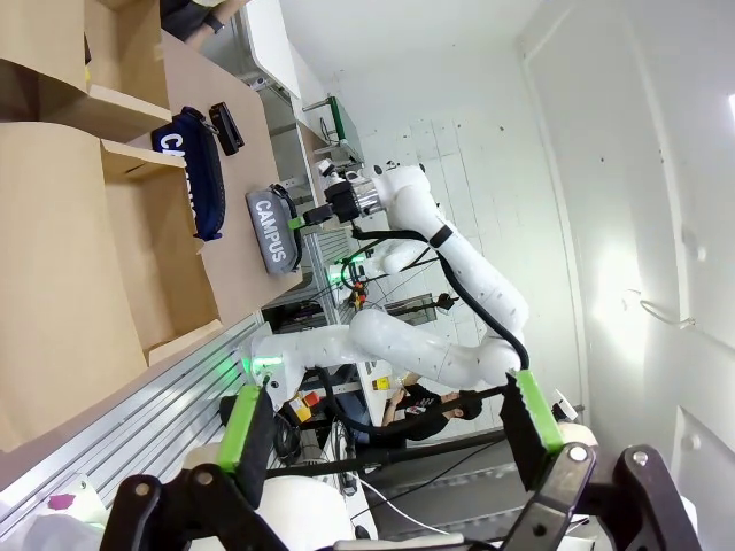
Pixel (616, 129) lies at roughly 2.00 m from the camera.
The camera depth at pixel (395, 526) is 2.92 m.
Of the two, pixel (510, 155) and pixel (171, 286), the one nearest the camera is pixel (171, 286).
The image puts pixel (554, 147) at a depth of 2.97 m.
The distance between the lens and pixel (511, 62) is 3.01 m.
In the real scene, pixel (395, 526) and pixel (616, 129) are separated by 3.22 m, point to point.
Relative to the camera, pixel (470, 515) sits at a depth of 2.82 m.
